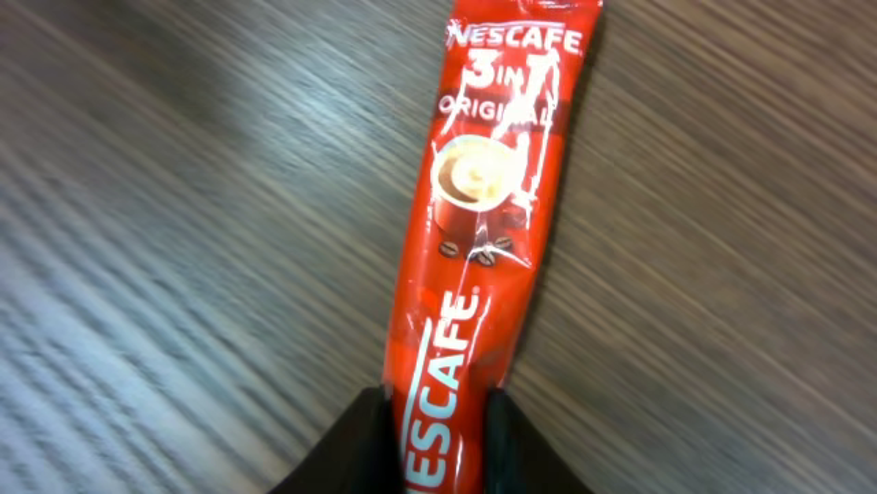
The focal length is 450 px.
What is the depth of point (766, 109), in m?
0.106
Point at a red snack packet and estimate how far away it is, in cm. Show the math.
Location: (515, 45)
Edge pixels: (410, 223), (542, 254)
Size in the image = √((542 − 410)² + (254 − 223)²) = 136 px
Real size ≈ 2.9 cm
Depth = focal length × real size ÷ size in the image = 450 × 2.9 ÷ 136 = 9.6 cm
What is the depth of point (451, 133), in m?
0.094
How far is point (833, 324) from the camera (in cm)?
10.0
